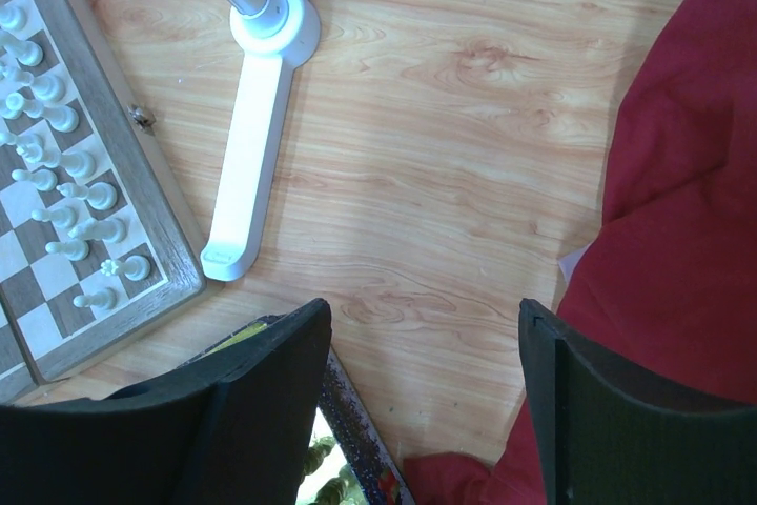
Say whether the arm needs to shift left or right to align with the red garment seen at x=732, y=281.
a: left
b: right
b: right
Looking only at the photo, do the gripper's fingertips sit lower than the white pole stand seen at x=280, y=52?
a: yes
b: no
a: yes
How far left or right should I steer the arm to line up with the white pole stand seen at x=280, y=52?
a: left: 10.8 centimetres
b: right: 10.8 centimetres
a: left: 10.8 centimetres
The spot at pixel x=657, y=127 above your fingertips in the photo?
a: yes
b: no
a: yes
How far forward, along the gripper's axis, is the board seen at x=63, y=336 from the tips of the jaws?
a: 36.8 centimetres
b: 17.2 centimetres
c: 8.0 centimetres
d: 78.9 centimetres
c: 8.0 centimetres
